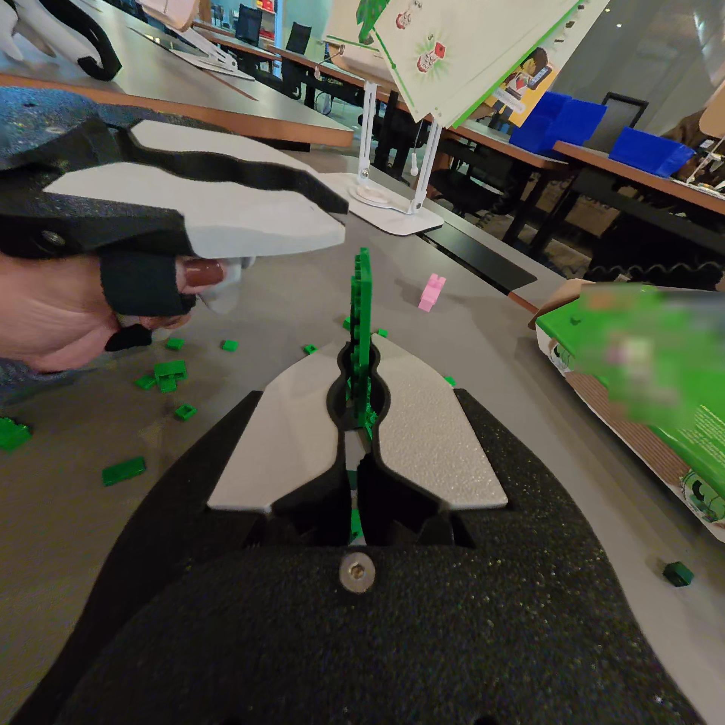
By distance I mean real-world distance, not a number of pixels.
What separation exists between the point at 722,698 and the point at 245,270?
1.318ft

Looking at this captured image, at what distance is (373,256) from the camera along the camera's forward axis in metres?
0.378

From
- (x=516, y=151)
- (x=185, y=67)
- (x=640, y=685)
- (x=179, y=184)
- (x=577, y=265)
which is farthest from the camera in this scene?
(x=577, y=265)

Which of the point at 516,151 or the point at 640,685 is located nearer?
the point at 640,685

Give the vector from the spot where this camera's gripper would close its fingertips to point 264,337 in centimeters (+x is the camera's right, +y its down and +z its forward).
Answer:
(-7.4, -1.0, 9.2)

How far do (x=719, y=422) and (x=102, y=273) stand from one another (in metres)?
0.346

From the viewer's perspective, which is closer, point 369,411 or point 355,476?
point 355,476

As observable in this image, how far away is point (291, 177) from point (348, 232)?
30.4 cm

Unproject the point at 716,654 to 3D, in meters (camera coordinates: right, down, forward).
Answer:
(0.181, 0.150, 0.156)

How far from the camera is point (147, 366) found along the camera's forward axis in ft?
0.633

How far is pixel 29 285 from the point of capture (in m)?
0.108

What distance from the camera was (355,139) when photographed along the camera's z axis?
142.05 inches

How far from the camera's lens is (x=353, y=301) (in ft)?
0.356

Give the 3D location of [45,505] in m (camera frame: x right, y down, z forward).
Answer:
(-0.138, 0.062, 0.132)

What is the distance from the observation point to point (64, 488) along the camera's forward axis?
13.8 cm

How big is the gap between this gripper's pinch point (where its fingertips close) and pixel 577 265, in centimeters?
348.8

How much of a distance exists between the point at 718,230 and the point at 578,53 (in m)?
2.771

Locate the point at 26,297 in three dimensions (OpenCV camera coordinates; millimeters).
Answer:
(-120, -23, 109)

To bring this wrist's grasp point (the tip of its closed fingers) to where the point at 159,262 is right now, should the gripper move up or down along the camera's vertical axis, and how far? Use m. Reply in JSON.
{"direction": "up", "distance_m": 0.026}

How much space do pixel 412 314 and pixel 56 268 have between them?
0.839ft

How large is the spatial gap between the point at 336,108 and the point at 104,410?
4.948 m

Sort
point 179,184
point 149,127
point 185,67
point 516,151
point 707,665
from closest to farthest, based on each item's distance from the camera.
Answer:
point 179,184, point 149,127, point 707,665, point 185,67, point 516,151

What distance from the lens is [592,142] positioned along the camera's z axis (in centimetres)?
194.2

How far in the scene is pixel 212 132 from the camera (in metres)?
0.132

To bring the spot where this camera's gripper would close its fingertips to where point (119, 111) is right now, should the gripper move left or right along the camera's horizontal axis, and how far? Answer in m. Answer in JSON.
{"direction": "left", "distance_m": 0.104}

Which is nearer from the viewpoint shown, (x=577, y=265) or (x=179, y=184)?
(x=179, y=184)

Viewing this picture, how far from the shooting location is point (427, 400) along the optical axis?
9.1 centimetres
